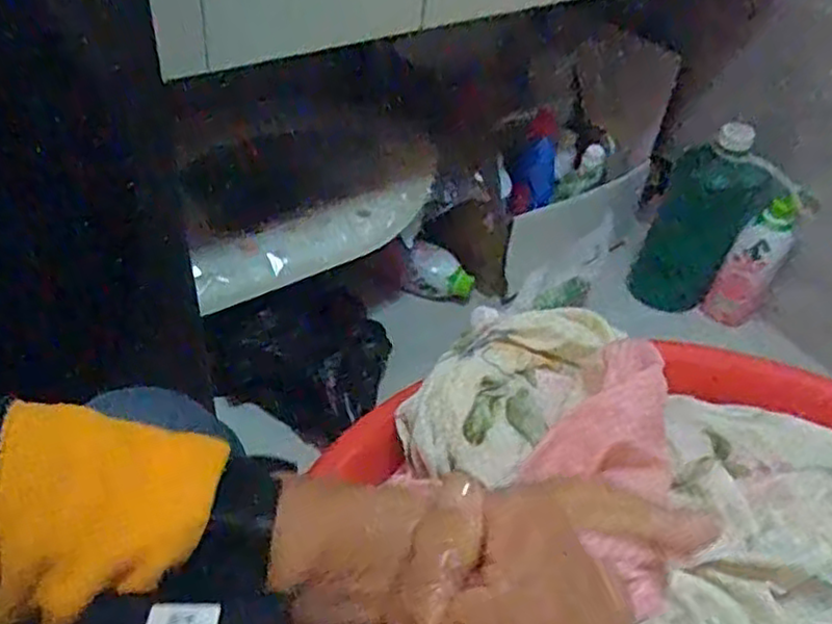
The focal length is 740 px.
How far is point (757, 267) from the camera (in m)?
0.99
